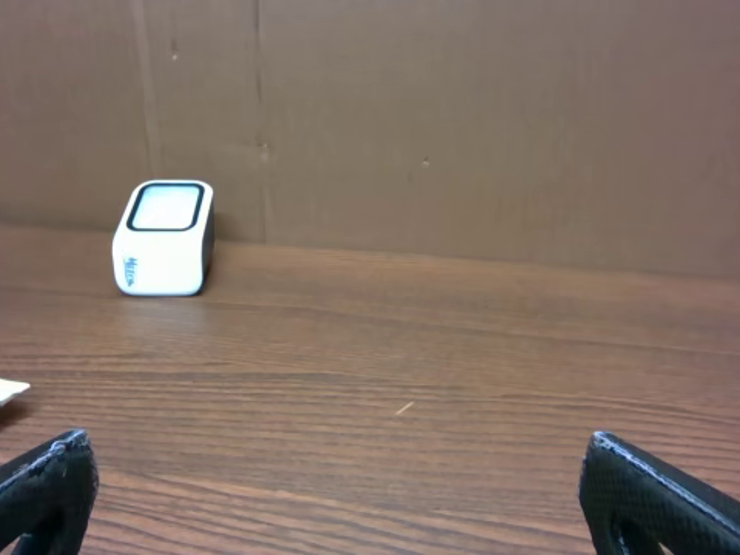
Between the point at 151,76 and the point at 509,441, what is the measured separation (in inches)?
21.63

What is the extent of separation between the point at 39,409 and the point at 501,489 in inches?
12.94

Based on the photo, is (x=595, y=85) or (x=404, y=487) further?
(x=595, y=85)

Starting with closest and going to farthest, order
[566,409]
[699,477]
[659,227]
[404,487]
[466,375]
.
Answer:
[404,487] < [699,477] < [566,409] < [466,375] < [659,227]

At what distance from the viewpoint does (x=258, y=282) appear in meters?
0.55

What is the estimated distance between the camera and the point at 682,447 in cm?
36.4

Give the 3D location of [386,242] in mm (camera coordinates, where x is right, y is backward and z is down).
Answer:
(20, -643, -44)

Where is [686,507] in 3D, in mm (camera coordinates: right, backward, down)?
(43, -71, 31)

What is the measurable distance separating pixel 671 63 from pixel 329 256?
1.379 ft

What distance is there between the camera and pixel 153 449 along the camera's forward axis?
12.83 inches

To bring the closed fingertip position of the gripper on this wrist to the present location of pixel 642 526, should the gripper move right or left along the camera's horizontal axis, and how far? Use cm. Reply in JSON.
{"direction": "right", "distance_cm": 4.9}

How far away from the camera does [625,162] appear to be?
57.8 cm

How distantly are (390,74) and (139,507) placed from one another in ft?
1.57

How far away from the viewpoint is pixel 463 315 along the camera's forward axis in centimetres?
51.2

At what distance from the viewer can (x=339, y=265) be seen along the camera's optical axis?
0.60 meters

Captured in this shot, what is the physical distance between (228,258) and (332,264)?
127mm

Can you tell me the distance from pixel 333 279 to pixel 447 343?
0.16 m

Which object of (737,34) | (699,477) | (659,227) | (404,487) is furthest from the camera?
(659,227)

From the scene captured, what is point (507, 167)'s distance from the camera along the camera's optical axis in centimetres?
59.0

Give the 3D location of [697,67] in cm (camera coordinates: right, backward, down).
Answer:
(33.5, -53.1, -21.6)

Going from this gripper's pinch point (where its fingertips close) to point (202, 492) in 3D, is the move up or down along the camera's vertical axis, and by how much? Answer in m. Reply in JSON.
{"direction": "down", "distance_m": 0.097}

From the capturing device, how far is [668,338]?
1.626ft

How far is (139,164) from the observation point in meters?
0.62

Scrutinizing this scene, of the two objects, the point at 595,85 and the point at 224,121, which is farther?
the point at 224,121

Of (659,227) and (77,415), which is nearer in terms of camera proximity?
(77,415)

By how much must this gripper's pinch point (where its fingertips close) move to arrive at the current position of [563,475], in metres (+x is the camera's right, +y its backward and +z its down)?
(0.132, -0.238, 0.094)

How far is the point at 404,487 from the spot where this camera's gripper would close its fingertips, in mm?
241
